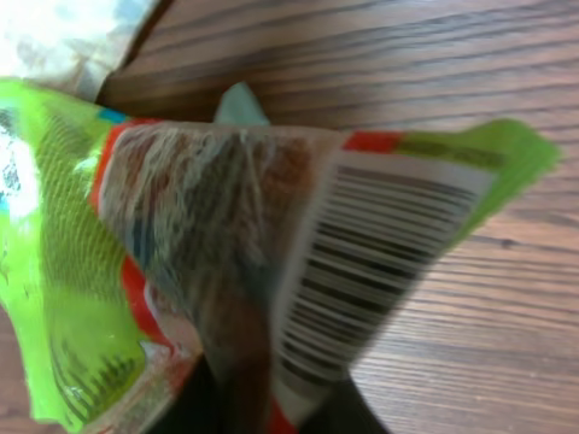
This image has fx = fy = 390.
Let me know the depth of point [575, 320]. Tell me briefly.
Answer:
Point [575, 320] has a depth from the camera of 18.6 cm.
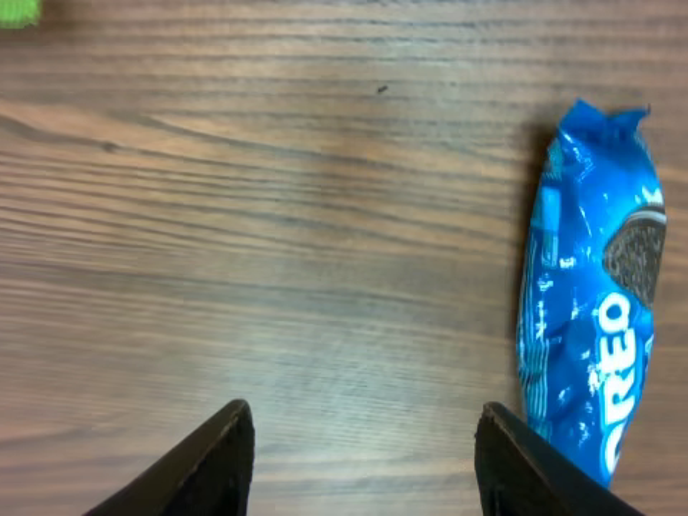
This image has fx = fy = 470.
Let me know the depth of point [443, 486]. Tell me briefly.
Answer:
Point [443, 486] has a depth from the camera of 25.3 cm.
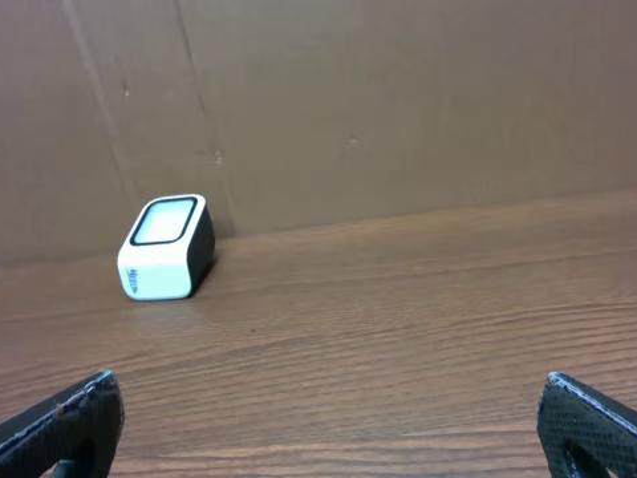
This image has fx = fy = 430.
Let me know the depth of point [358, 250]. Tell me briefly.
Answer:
Point [358, 250] has a depth from the camera of 55.7 cm.
